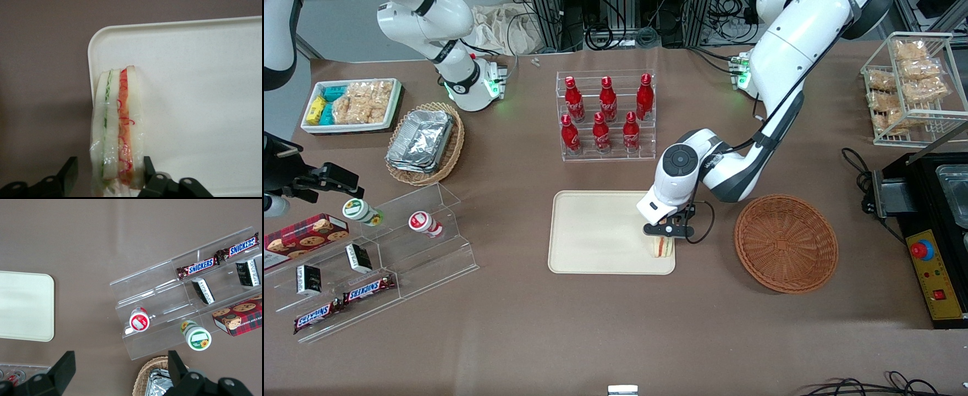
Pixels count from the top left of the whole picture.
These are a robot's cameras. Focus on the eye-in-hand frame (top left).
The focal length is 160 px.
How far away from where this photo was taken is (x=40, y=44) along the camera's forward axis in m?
0.224

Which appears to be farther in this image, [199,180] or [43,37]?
[199,180]

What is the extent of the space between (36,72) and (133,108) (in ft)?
0.545

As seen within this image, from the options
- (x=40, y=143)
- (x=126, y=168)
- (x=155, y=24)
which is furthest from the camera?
(x=40, y=143)

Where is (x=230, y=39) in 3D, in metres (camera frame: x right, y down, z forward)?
(0.141, -0.088, 0.225)

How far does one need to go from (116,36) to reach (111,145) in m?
0.157

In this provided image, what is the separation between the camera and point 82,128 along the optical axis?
0.238 metres

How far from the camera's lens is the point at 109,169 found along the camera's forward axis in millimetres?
124

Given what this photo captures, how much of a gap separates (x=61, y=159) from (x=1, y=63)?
0.165 metres

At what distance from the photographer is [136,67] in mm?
227

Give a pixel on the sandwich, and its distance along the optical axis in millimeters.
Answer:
(117, 131), 139 millimeters

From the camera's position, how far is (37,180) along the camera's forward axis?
24.5 cm

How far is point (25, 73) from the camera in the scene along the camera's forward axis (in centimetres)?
22.8

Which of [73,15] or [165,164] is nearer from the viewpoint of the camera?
[73,15]

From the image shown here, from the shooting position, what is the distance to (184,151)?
24.1 cm

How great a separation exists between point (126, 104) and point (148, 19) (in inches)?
5.47

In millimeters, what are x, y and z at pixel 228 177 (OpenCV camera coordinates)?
(150, 119, 247)

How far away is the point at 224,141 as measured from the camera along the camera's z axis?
0.241 meters
